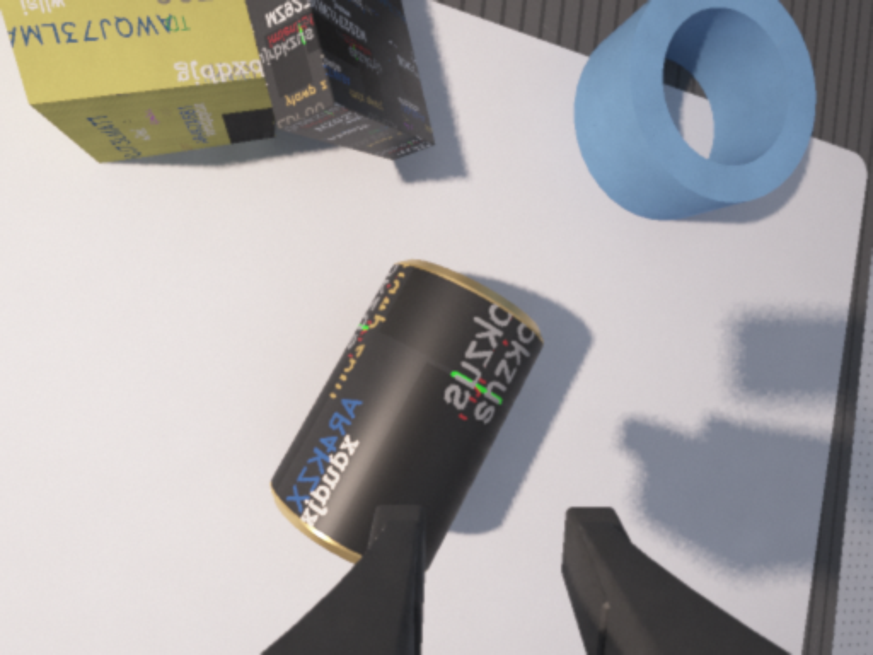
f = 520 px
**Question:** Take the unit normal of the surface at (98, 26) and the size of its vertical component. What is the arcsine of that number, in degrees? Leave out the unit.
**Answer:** 90

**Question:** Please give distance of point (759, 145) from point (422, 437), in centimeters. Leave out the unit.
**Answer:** 24

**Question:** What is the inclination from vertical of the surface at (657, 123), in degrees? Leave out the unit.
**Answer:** 90

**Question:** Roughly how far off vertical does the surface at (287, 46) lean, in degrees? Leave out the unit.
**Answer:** 50

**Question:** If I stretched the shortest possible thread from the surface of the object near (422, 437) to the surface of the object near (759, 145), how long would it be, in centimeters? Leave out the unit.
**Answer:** 10

